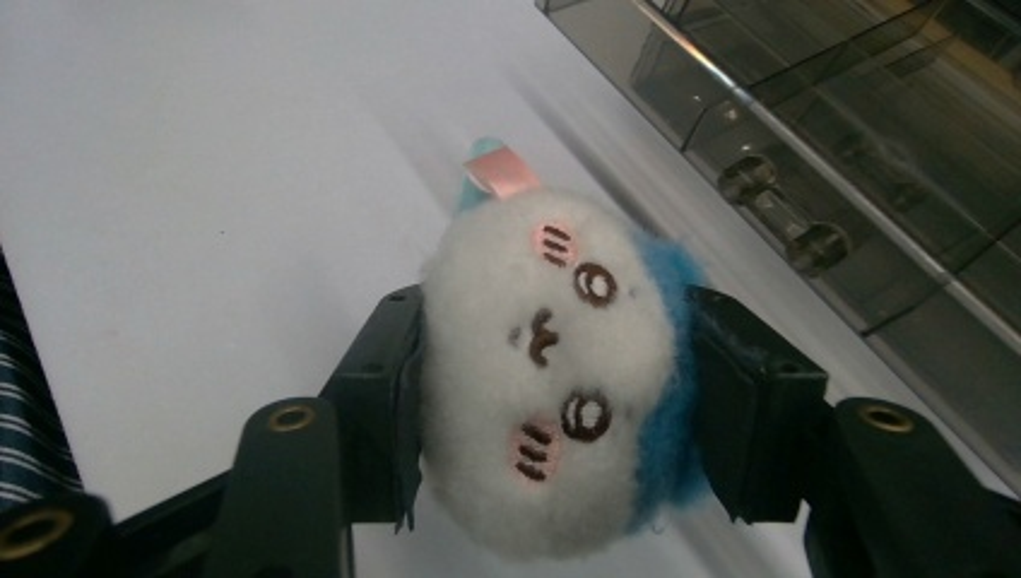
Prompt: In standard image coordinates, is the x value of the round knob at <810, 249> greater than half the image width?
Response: yes

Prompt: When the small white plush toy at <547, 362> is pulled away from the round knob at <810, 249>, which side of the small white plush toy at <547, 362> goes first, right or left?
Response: left

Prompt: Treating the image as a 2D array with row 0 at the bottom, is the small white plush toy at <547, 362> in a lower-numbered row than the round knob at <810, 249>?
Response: yes

